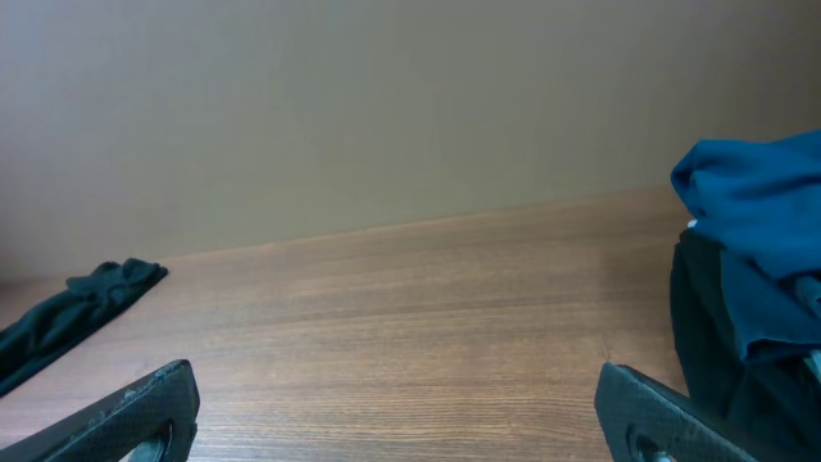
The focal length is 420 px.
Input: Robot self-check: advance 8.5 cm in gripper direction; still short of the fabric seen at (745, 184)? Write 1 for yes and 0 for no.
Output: 1
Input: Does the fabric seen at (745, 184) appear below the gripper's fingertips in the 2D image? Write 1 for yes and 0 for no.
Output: 0
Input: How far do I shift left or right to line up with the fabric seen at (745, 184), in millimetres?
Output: 234 to the right
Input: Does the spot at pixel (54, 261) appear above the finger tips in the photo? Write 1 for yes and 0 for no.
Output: 1
